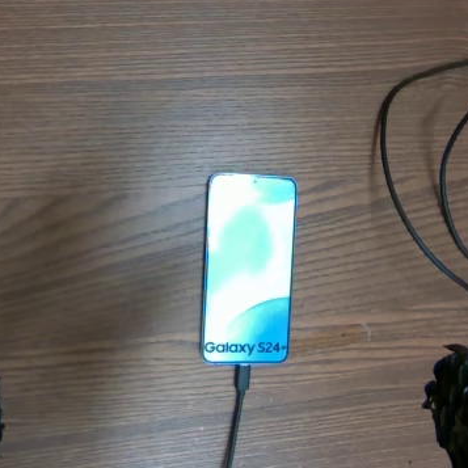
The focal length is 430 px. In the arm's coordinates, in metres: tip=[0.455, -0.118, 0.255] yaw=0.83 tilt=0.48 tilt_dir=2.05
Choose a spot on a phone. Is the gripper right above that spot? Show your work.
Phone: at (251, 205)
Where the gripper would land: (146, 270)
Gap right in the picture ~ 0.084 m
Gap up in the picture ~ 0.055 m
Picture right, in the arm's axes = (cos(yaw), sin(yaw)) = (cos(0.83), sin(0.83)) = (0.675, 0.738)
Picture up, in the arm's axes = (-sin(yaw), cos(yaw)) = (-0.738, 0.675)
Move = gap right * picture right + gap up * picture up = 0.084 * (0.675, 0.738) + 0.055 * (-0.738, 0.675) = (0.016, 0.099) m
New position = tip + move = (0.455, -0.118) + (0.016, 0.099) = (0.471, -0.019) m
Distance to move = sqrt(0.016**2 + 0.099**2) = 0.100 m
Lined up (within 0.02 m)? 0.100 >= 0.02, so no
